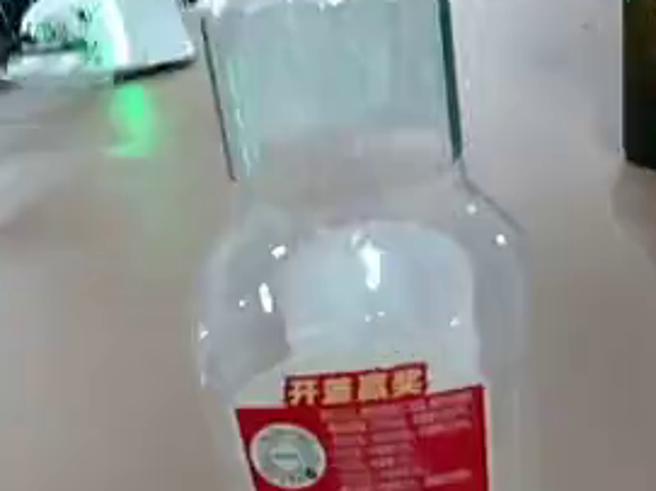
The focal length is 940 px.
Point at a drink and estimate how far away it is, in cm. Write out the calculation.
Pixel: (364, 298)
Endpoints: (200, 341), (524, 321)
Size in pixels = √((524 − 200)² + (341 − 321)²) = 325 px
True size ≈ 5.4 cm
Depth = focal length × true size / size in pixels = 940 × 5.4 / 325 = 15.6 cm
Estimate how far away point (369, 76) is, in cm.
14.1
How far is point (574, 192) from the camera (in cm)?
60.1
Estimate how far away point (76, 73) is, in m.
1.065
